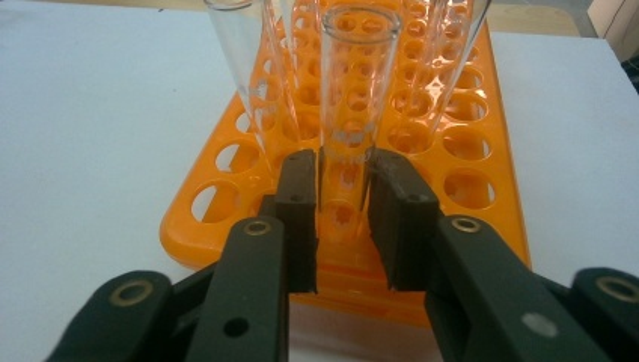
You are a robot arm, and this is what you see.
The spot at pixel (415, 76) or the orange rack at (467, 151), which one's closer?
orange rack at (467, 151)
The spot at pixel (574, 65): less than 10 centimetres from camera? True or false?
False
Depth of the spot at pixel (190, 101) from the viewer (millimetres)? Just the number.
235
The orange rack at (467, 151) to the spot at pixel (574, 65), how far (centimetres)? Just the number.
19
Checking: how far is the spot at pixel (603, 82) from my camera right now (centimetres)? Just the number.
23
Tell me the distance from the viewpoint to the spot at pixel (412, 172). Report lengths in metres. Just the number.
0.09
